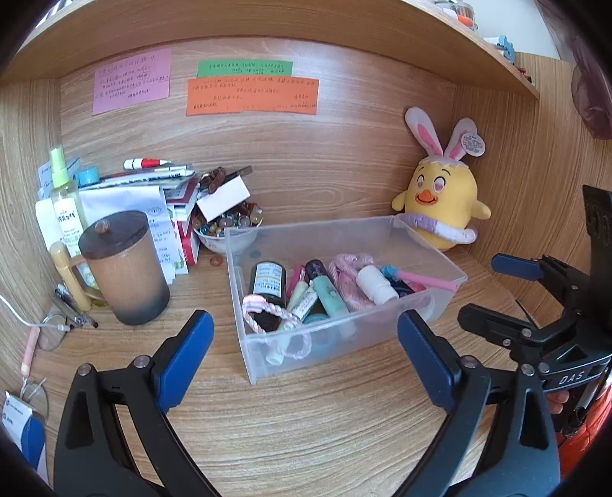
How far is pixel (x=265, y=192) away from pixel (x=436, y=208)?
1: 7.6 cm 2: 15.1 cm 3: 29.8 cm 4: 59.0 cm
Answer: 3
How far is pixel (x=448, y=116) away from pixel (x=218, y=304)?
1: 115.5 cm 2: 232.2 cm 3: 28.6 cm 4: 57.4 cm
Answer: 4
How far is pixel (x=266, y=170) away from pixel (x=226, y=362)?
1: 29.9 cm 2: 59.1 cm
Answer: 1
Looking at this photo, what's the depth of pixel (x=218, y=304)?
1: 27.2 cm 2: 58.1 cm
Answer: 1
